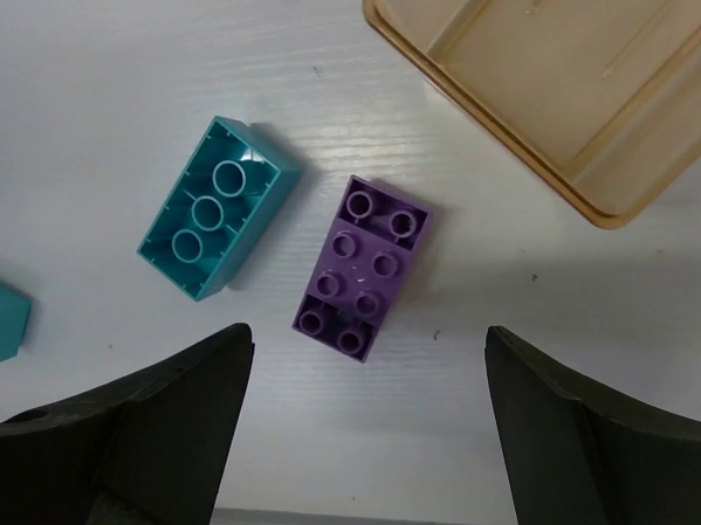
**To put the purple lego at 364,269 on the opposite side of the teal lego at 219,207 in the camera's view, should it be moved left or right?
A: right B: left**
B

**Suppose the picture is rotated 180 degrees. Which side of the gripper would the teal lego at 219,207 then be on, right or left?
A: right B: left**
A

